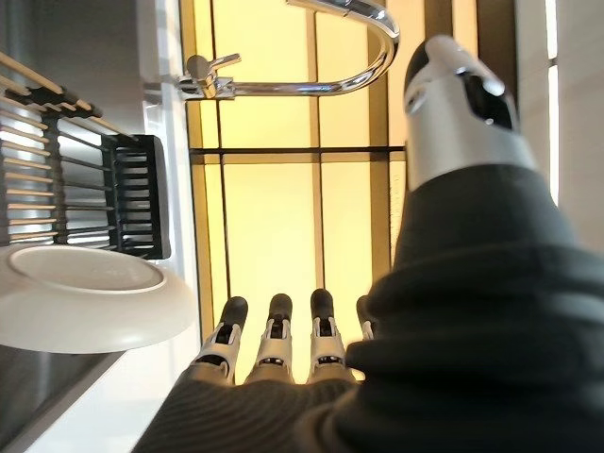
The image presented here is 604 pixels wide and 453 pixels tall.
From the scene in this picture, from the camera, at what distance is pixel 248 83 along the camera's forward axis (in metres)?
0.511

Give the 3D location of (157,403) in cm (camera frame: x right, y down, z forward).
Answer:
(-19.9, 25.0, 42.0)

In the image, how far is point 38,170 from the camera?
31.3 cm

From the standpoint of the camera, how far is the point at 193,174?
61.3cm

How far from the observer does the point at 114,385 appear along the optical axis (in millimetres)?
320

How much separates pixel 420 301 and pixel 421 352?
11 millimetres

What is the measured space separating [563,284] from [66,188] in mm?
448

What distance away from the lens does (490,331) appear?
0.152 feet

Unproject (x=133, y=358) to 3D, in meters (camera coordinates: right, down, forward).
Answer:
(-0.201, 0.159, 0.363)

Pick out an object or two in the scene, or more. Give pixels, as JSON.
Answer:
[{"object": "plate", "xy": [85, 296]}]

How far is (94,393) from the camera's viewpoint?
28.2 centimetres

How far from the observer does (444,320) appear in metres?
0.052

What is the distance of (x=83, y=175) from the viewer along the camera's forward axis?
379mm
